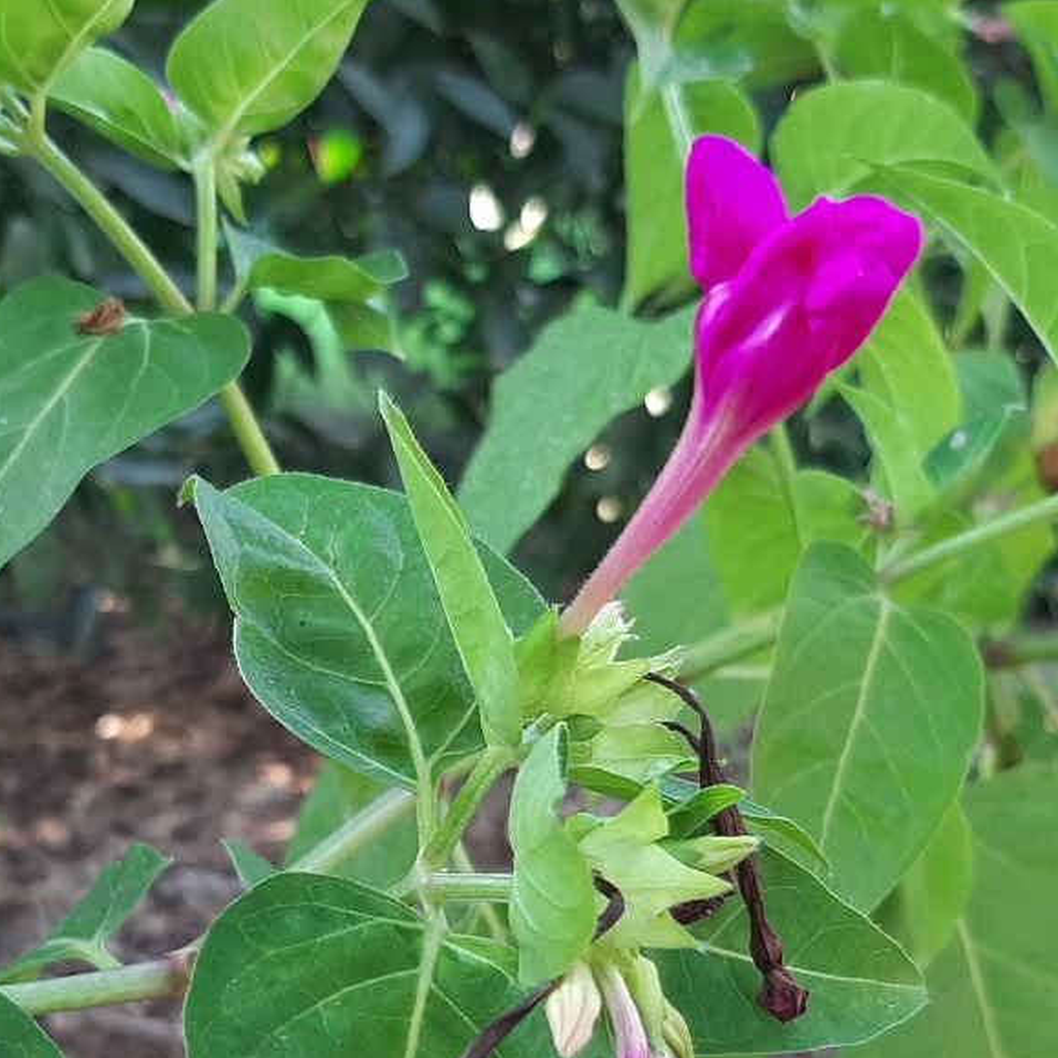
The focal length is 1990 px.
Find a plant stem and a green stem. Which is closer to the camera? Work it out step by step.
Plant stem: at (148, 276), depth ≈ 26.3 cm
Green stem: at (22, 996), depth ≈ 20.1 cm
Compare the depths: 20.1 < 26.3
Answer: green stem
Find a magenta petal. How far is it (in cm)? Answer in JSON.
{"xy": [728, 207], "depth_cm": 19.1}
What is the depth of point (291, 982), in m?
0.173
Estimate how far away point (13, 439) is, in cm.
24.6
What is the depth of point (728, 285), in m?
0.193
